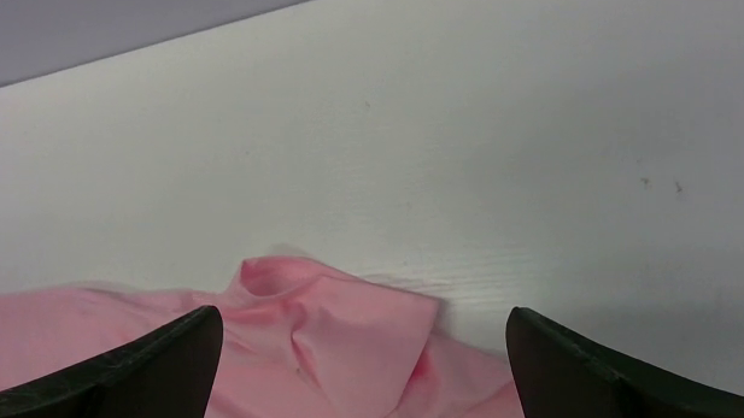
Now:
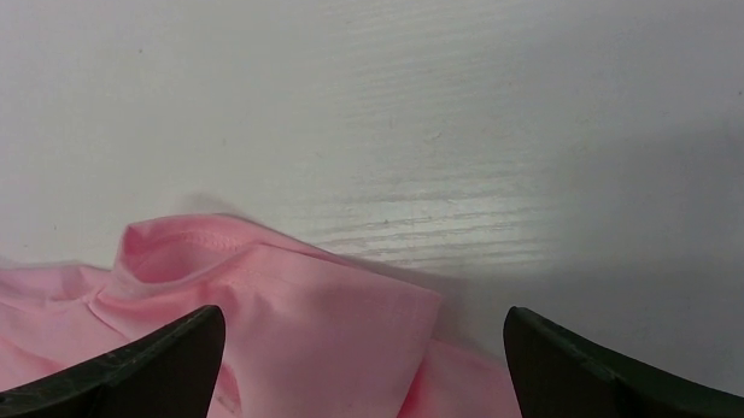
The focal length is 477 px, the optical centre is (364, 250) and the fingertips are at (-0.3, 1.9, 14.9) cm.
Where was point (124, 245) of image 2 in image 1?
[241, 272]
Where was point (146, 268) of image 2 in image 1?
[254, 287]
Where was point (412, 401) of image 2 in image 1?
[421, 366]
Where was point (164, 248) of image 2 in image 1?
[264, 276]
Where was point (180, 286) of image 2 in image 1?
[269, 302]
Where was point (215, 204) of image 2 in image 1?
[294, 250]
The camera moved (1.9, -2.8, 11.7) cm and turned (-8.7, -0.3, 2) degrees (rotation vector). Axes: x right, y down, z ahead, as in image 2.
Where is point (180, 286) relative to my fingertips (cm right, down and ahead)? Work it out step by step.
In image 1: (269, 302)
Lens distortion: small
Without the rotation = (269, 302) rotated by (8.7, 0.3, -2) degrees = (273, 233)
Disparity in x = 273 − 180 = 93 px
Pixels from centre = 273 − 364 = -91 px
Depth = (focal length × move right − pixels from centre × move ahead) / disparity = (477 × 1.9 − (-91) × 11.7) / 93 = (906.3 − (-1064.7)) / 93 = 1971 / 93 = 21.2 cm
Right of the camera = (x − centre x) × depth / focal length = (180 − 364) × 21.2 / 477 = -8.2 cm
Down from the camera = (y − centre y) × depth / focal length = (286 − 250) × 21.2 / 477 = 1.6 cm
From the fingertips = (right, down, depth) − fingertips = (-8.2, 1.6, 21.2) − (-0.3, 1.9, 14.9) = (-7.9, -0.3, 6.3) cm
Would closing now pinch that exact spot? no
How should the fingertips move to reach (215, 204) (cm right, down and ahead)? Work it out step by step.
In image 1: (294, 250)
Lens distortion: small
Without the rotation = (294, 250) rotated by (8.7, 0.3, -2) degrees = (295, 179)
Disparity in x = 295 − 215 = 80 px
Pixels from centre = 295 − 364 = -69 px
Depth = (focal length × move right − pixels from centre × move ahead) / disparity = (477 × 1.9 − (-69) × 11.7) / 80 = (906.3 − (-807.3)) / 80 = 1713.6 / 80 = 21.4 cm
Right of the camera = (x − centre x) × depth / focal length = (215 − 364) × 21.4 / 477 = -6.7 cm
Down from the camera = (y − centre y) × depth / focal length = (204 − 250) × 21.4 / 477 = -2.1 cm
From the fingertips = (right, down, depth) − fingertips = (-6.7, -2.1, 21.4) − (-0.3, 1.9, 14.9) = (-6.4, -4.0, 6.5) cm
Would closing now pinch that exact spot? no
